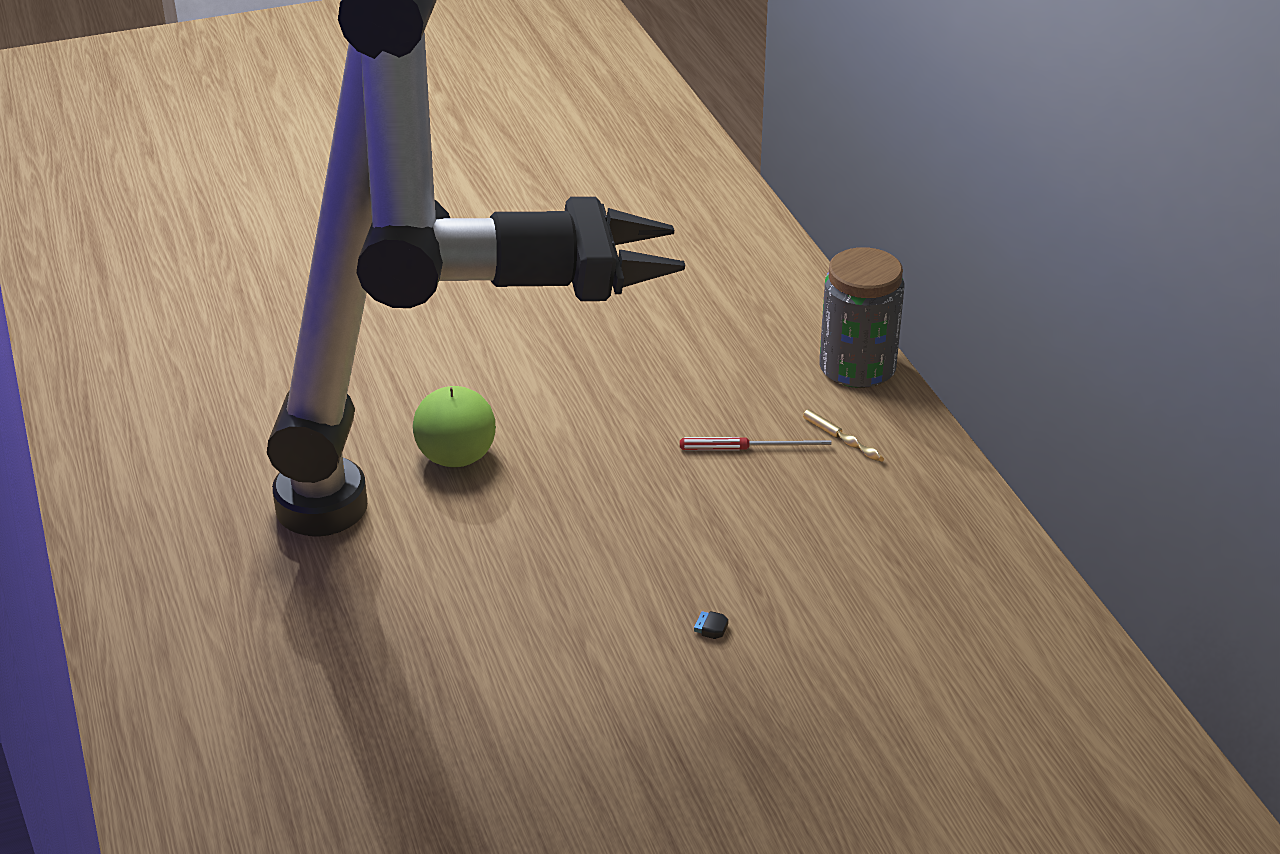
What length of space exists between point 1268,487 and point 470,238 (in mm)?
902

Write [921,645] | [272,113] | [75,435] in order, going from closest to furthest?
[921,645], [75,435], [272,113]

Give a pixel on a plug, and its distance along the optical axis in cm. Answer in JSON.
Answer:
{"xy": [711, 624], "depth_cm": 167.9}

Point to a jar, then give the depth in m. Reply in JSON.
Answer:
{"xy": [861, 317], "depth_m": 1.906}

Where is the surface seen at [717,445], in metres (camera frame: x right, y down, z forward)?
(0.076, 0.018, 1.879)

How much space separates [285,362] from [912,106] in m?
0.975

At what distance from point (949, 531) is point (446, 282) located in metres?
0.654

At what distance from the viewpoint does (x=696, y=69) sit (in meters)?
4.069

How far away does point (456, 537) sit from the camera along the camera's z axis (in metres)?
1.786

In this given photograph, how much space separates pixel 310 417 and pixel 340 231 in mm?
204

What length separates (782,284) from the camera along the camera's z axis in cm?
211.7

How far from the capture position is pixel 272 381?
1977 millimetres

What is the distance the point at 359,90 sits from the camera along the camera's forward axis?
1.509m

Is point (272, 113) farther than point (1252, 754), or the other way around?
point (272, 113)

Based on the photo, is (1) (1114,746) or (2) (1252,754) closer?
(1) (1114,746)

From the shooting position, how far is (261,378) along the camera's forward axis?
1.982m

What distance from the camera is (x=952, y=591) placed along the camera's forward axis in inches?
68.00

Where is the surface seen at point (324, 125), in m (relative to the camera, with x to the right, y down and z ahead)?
(-0.395, -0.377, 2.398)

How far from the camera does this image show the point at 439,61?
253.2 centimetres
